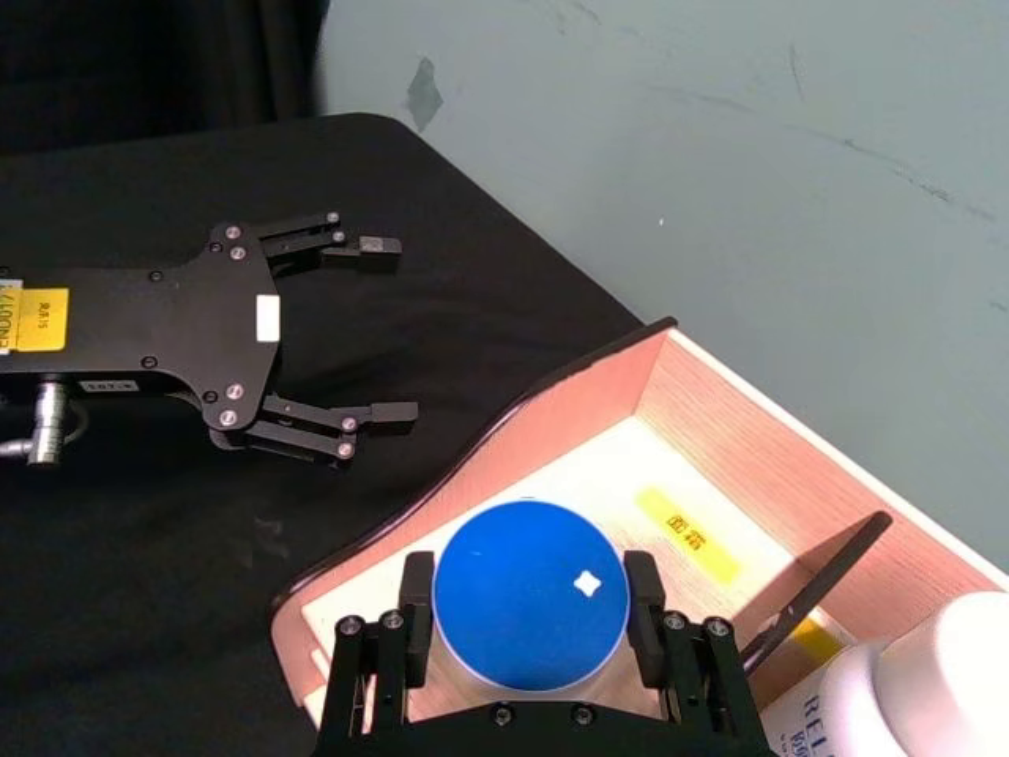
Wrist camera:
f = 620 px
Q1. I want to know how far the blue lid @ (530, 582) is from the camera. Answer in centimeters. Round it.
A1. 15 centimeters.

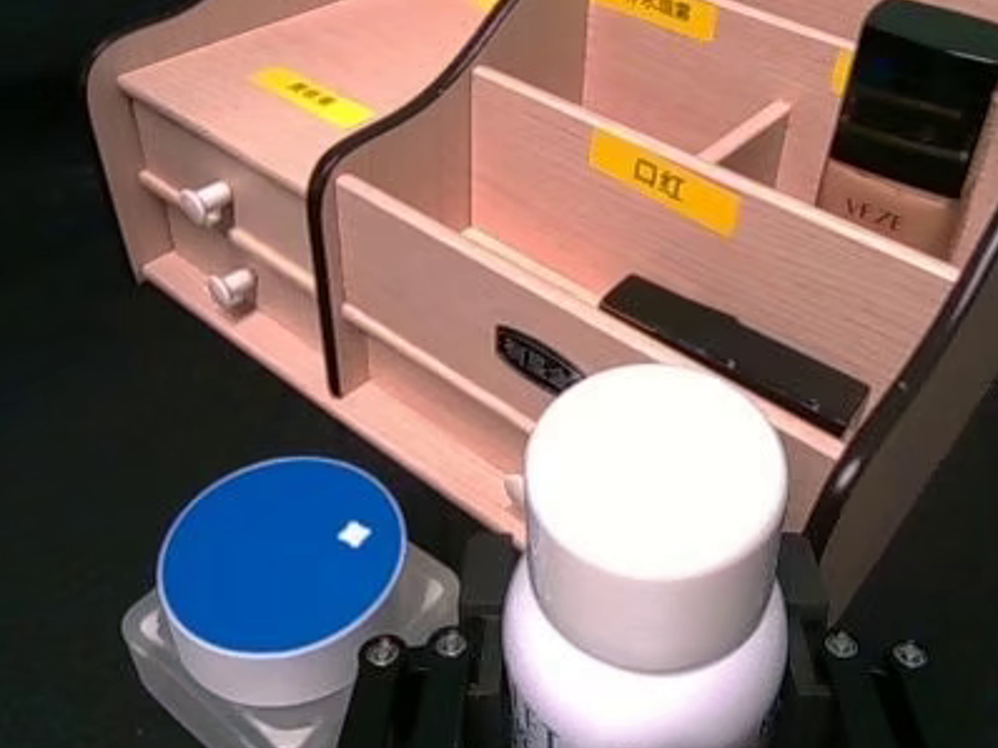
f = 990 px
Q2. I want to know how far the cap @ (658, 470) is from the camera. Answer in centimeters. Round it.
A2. 12 centimeters.

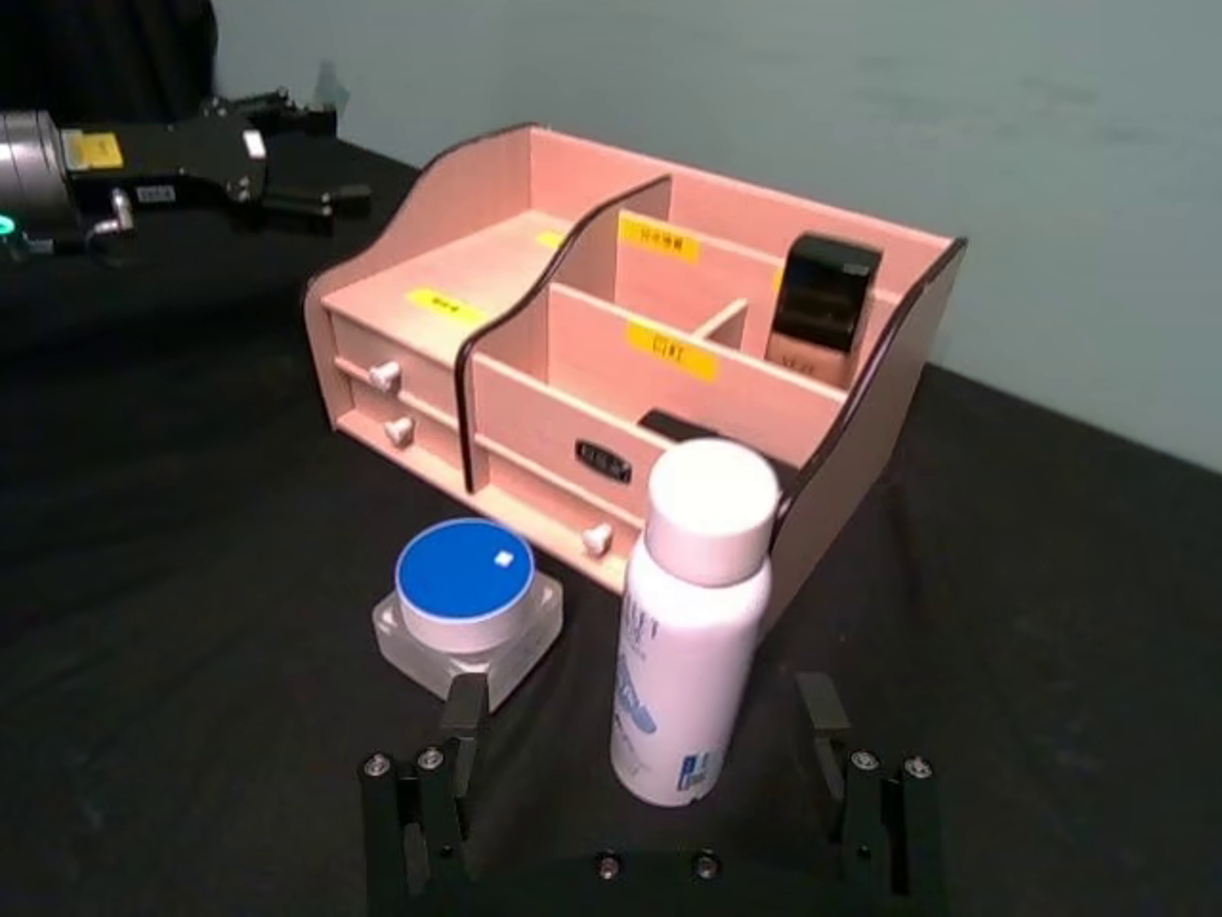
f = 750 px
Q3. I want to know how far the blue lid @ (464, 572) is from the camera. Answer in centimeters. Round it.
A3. 29 centimeters.

